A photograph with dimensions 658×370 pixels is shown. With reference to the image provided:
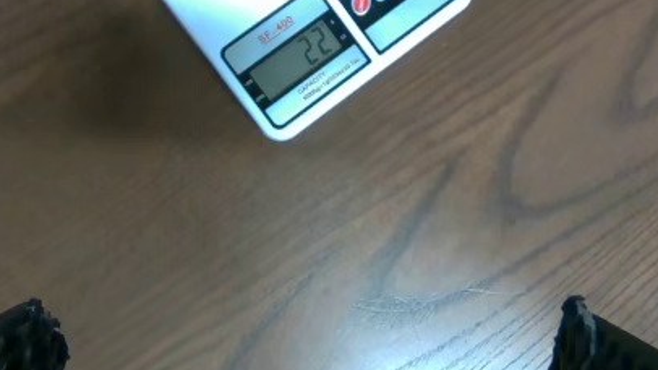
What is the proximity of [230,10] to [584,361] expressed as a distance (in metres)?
0.253

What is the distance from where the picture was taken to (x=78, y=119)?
0.978 feet

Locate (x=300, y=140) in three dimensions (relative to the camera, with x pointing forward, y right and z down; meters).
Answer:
(0.307, -0.017, -0.026)

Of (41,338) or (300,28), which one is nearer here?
(41,338)

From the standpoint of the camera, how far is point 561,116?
12.55 inches

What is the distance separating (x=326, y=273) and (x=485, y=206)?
0.100 meters

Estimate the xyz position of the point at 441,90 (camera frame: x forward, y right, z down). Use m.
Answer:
(0.315, 0.067, -0.057)

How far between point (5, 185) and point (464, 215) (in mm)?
264

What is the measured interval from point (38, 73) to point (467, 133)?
25.5 cm

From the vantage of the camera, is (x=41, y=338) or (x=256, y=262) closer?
(x=41, y=338)

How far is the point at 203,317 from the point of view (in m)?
0.296

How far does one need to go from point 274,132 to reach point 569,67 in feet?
0.606

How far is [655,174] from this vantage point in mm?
321

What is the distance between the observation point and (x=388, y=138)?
310 millimetres

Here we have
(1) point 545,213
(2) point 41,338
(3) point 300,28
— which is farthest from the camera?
(1) point 545,213

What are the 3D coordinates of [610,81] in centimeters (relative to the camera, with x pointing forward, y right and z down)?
(32.3, 17.2, -6.3)

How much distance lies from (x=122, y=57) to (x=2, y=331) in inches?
9.89

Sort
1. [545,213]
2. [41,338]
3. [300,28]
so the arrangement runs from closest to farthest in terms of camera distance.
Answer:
[41,338], [300,28], [545,213]

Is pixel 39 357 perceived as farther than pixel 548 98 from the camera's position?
No

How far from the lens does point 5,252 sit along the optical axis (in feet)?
0.953

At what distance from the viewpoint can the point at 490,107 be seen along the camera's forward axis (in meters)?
0.316

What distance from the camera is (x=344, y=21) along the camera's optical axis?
0.296 metres

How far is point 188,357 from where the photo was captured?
0.294 meters
